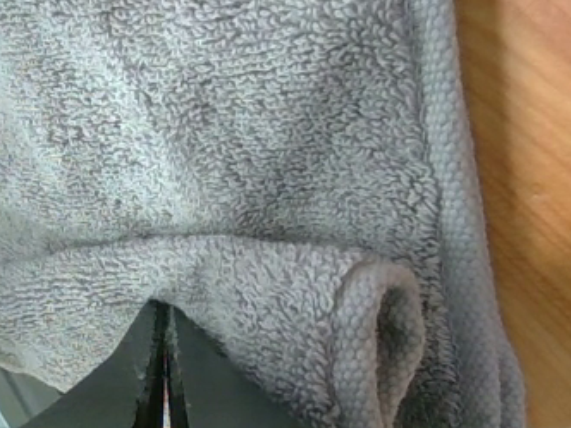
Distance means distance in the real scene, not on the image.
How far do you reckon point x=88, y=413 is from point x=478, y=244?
~2.3 inches
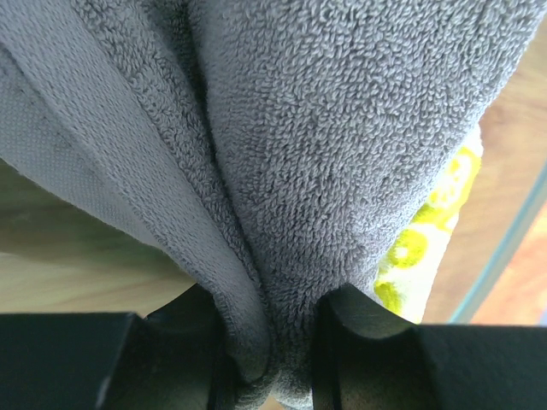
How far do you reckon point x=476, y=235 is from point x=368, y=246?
~14.2 inches
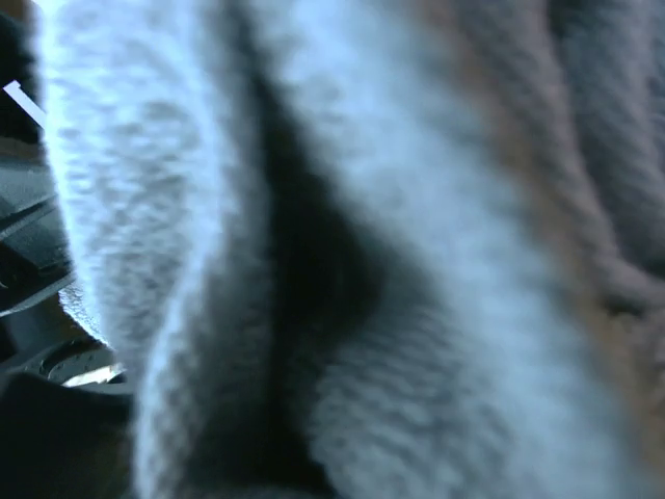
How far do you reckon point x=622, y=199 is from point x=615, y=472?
~1.9 inches
